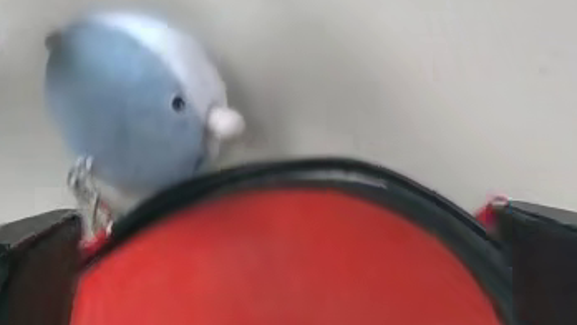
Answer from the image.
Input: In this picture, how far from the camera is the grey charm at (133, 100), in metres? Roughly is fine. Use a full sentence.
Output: The camera sees the grey charm at (133, 100) at a depth of 0.25 m.
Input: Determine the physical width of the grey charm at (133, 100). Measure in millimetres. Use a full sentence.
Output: For the grey charm at (133, 100), the width is 66 mm.
